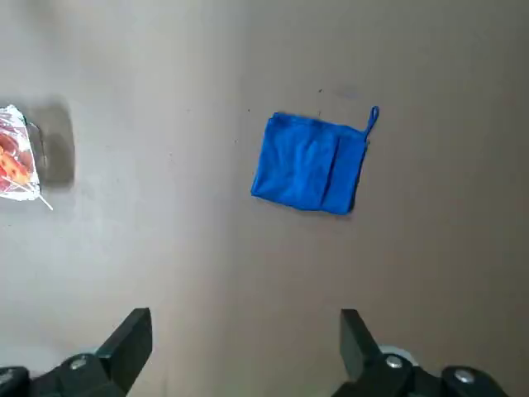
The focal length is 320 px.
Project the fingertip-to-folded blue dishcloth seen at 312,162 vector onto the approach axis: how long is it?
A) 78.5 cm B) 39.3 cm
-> B) 39.3 cm
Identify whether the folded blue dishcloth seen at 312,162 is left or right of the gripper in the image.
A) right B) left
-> A) right
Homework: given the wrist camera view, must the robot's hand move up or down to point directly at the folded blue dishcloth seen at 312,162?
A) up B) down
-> A) up
